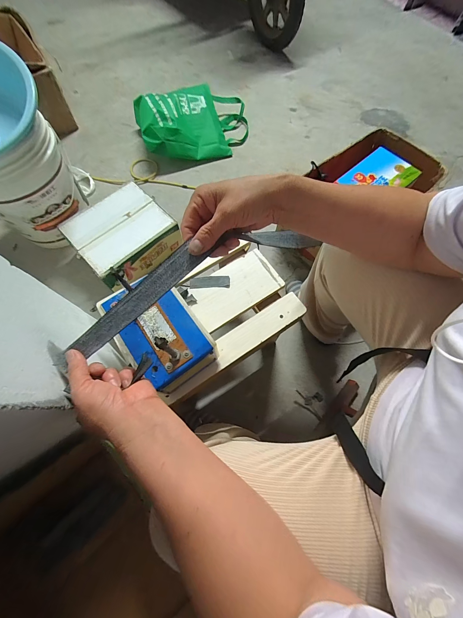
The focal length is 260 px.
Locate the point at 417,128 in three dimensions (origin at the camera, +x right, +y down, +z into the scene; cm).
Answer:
(78.8, -76.6, 110.0)

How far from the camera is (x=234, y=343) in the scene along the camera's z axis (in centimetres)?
53.2

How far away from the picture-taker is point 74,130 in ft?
3.69

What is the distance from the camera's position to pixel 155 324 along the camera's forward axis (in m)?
0.42

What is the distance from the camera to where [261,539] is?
222 millimetres

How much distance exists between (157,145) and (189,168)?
0.14 m

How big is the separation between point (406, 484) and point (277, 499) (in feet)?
0.47

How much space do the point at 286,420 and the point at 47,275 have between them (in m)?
0.90

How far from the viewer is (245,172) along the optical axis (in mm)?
1079

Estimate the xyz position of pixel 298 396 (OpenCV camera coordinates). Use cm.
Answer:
(19.3, 25.4, 75.1)

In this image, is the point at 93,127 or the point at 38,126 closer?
the point at 38,126

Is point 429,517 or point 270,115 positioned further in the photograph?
point 270,115

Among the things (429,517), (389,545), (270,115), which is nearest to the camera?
(429,517)

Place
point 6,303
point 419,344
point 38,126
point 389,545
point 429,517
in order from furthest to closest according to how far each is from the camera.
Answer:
1. point 38,126
2. point 419,344
3. point 6,303
4. point 389,545
5. point 429,517

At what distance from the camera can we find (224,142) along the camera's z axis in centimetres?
107.6

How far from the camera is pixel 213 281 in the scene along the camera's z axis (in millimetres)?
579

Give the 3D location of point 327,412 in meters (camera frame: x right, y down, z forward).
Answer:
(0.274, 0.294, 0.740)

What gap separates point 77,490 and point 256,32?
2.00 m

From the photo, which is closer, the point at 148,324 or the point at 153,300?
the point at 153,300

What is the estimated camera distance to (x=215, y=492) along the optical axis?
235mm

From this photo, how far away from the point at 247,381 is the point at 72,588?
519mm

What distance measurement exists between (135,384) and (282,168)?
1.06 m

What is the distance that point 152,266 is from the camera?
0.88 metres
